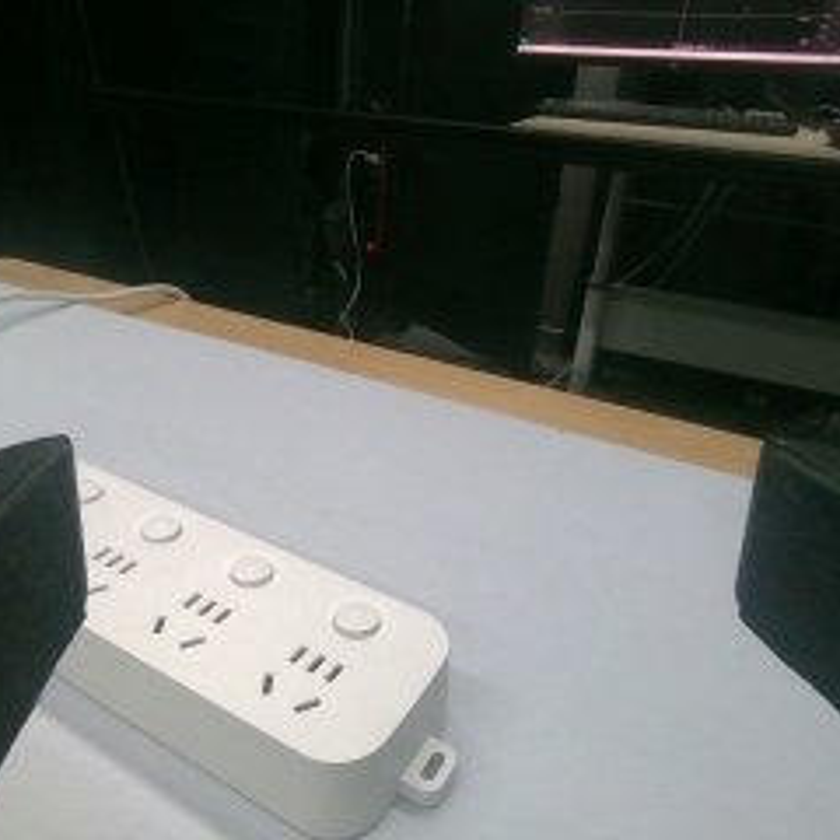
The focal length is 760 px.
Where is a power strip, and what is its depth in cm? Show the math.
Pixel: (267, 663)
Opposite edges: (203, 764), (296, 556)
Size in the image = sqrt((296 - 203)**2 + (764 - 556)**2) = 228 px
Physical size ~ 7.3 cm
Distance from the camera = focal length * physical size / size in the image = 760 * 7.3 / 228 = 24.3 cm
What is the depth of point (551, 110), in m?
1.44
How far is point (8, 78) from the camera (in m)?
1.20
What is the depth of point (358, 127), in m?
1.26
